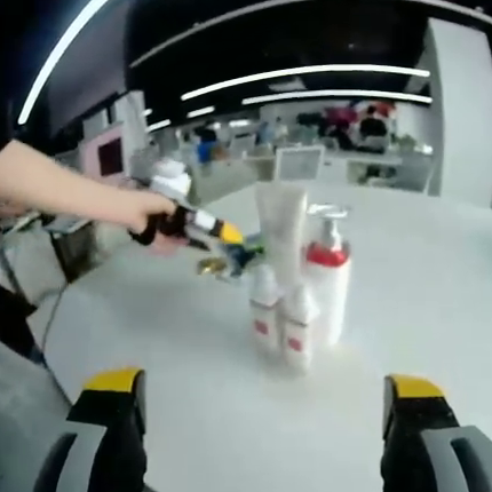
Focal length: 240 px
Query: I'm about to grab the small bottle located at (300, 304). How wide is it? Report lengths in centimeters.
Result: 2.7 cm
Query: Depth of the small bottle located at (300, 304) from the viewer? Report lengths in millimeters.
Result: 200 mm
